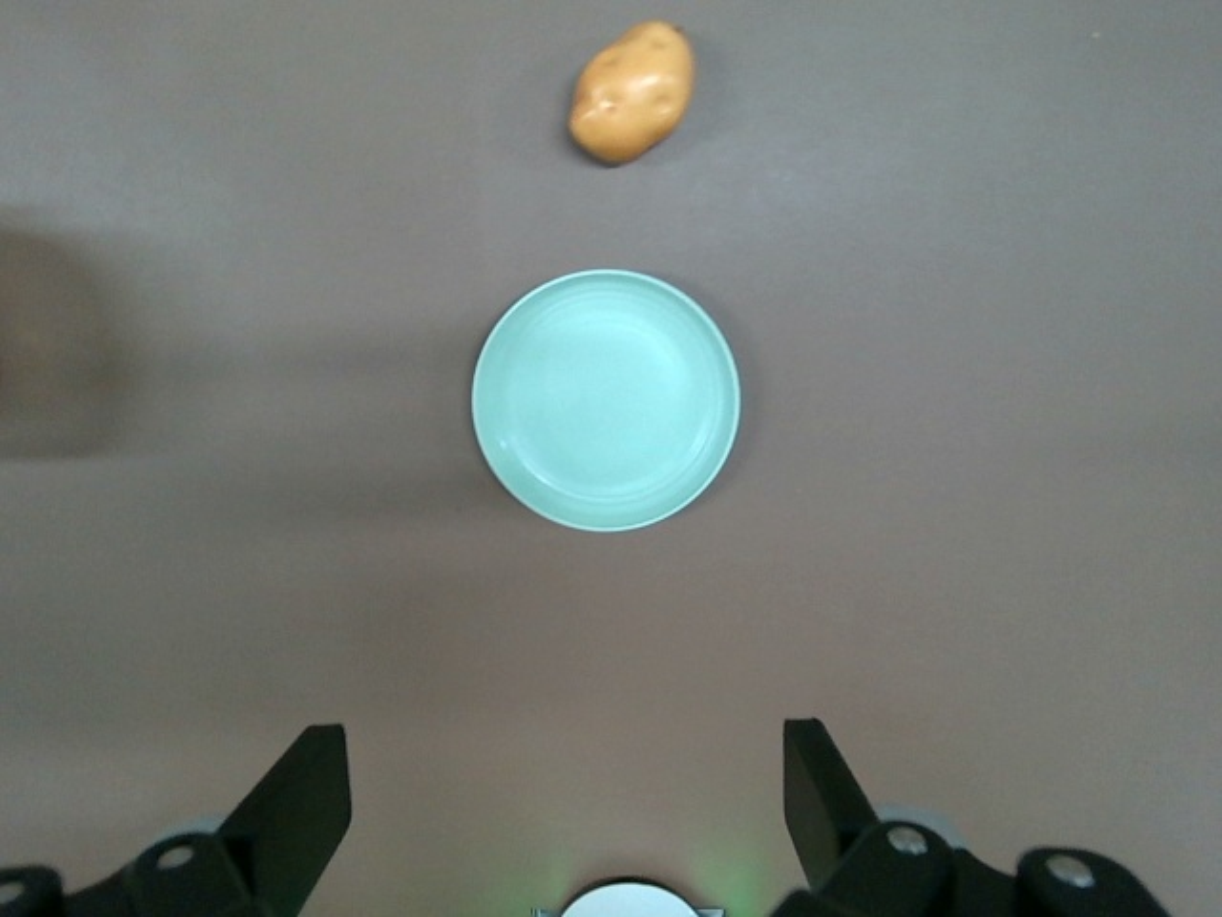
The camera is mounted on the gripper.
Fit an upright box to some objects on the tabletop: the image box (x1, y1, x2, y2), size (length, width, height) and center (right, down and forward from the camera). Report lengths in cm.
turquoise plate: [472, 269, 739, 531]; [19.5, 19.3, 1.8]; [-0.4, -4.2, 56.2] cm

